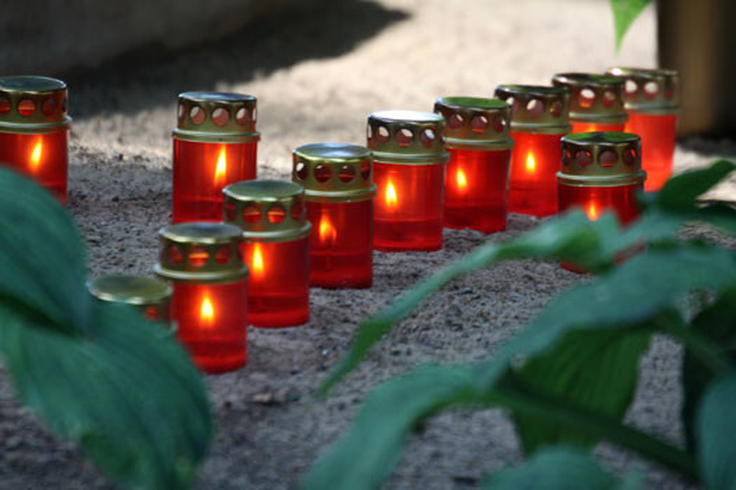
Q1. Work out whether the broad green leaf @ (582, 381) or the gold metal lid @ (201, 253) is the more distant one. Tell me briefly.
A1. The gold metal lid is further away.

Q2. How much jaw opening does the red candle holder @ (207, 291) require? [metres] Tell me briefly.
A2. I'd say 0.06m.

Q3. Quick question, how long is the red candle holder @ (207, 291)? [metres] Tell me briefly.
A3. About 0.11m.

Q4. Can I get the width of the gold metal lid @ (201, 253)? [metres] Tell me briefly.
A4. It measures about 0.06m.

Q5. Length of the red plastic cup @ (408, 180) (longest side)? [metres] Tell me briefly.
A5. Probably 0.13m.

Q6. What does the red plastic cup @ (408, 180) measure across? [metres] Tell me briefly.
A6. My estimate is 0.06m.

Q7. The red plastic cup @ (408, 180) or the red candle holder @ (207, 291): which one is farther away from the camera? Tell me briefly.
A7. The red plastic cup, I'd say.

Q8. How far are the broad green leaf @ (582, 381) and the red candle holder @ (207, 291) from each other? [metres] Tell me briefly.
A8. About 0.33m apart.

